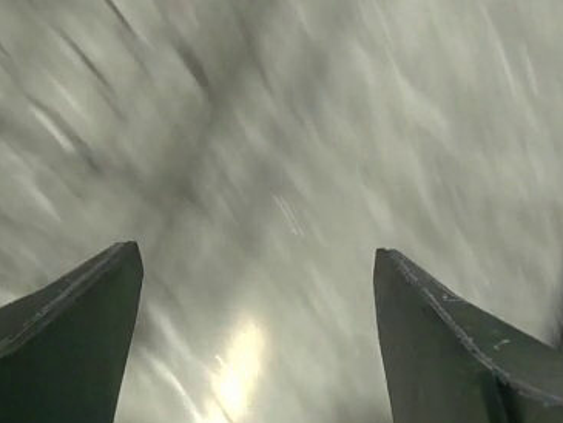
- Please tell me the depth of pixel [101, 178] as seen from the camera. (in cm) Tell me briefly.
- Seen from the camera, pixel [101, 178] lies at a depth of 48.6 centimetres.
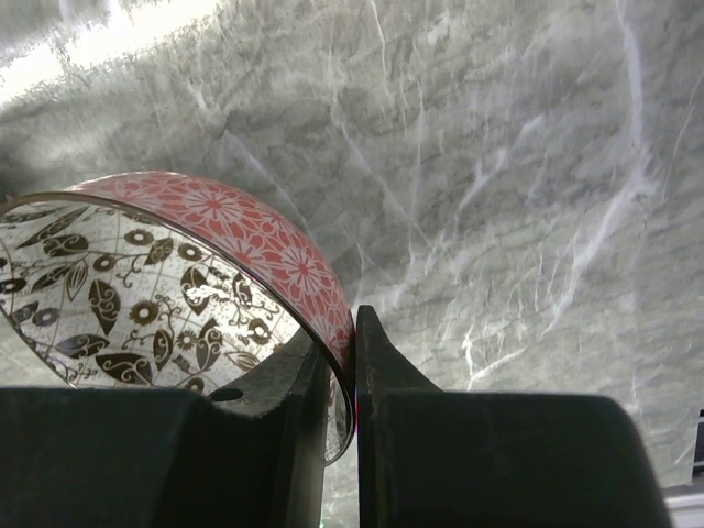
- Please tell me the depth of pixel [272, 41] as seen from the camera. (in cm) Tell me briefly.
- Seen from the camera, pixel [272, 41] lies at a depth of 13.5 centimetres.
